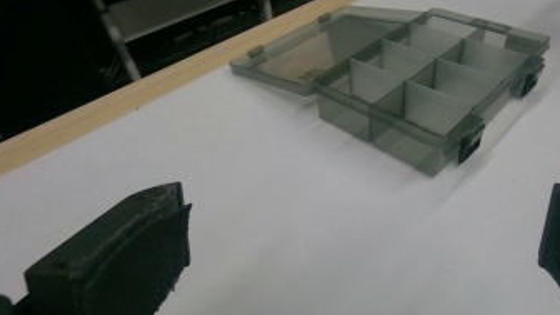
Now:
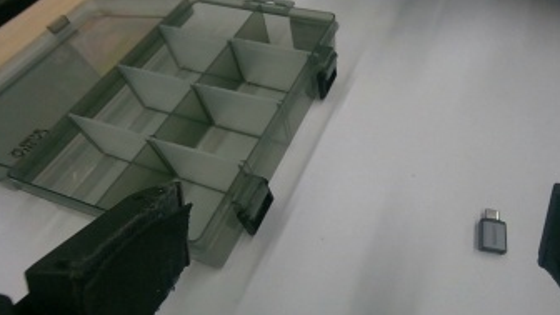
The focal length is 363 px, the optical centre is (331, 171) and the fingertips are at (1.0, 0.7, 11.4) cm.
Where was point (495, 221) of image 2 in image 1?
out of view
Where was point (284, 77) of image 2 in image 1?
[501, 71]
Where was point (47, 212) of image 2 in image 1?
[311, 118]
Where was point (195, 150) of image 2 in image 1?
[440, 92]
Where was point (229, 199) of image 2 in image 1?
[461, 125]
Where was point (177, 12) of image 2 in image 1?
[420, 19]
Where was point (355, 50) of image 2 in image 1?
[552, 72]
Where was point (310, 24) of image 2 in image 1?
[524, 43]
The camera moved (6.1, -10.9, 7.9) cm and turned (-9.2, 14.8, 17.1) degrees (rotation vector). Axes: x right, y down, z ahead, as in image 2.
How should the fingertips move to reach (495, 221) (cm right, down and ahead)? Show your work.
In image 1: out of view, so can't triangulate
Depth by eye ≈ 21.1 cm
Right of the camera = (x - centre x) * depth / focal length = (495 - 331) * 21.1 / 363 = 9.5 cm
Down from the camera = (y - centre y) * depth / focal length = (221 - 171) * 21.1 / 363 = 2.9 cm
From the fingertips = (right, down, depth) - fingertips = (9.5, 2.9, 21.1) - (1.0, 0.7, 11.4) = (8.5, 2.2, 9.7) cm
Between the fingers? no
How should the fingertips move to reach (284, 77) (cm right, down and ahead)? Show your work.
In image 1: (501, 71)
Lens distortion: small
With the camera's turn undone = (501, 71) rotated by (9.2, -14.8, -17.1) degrees = (361, -17)
Disparity in y = -17 - 77 = -94 px
Pixels from centre = -17 - 171 = -188 px
Depth = (focal length * move down - pixels from centre * move ahead) / disparity = (363 * (-10.9) - (-188) * 7.9) / (-94) = (-3956.7 - (-1485.2)) / (-94) = -2471.5 / (-94) = 26.3 cm
Right of the camera = (x - centre x) * depth / focal length = (284 - 331) * 26.3 / 363 = -3.4 cm
Down from the camera = (y - centre y) * depth / focal length = (77 - 171) * 26.3 / 363 = -6.8 cm
From the fingertips = (right, down, depth) - fingertips = (-3.4, -6.8, 26.3) - (1.0, 0.7, 11.4) = (-4.4, -7.5, 14.9) cm
Between the fingers? no
